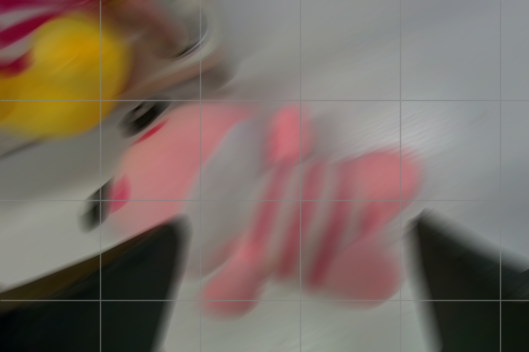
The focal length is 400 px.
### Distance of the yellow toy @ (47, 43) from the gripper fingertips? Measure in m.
0.127 meters

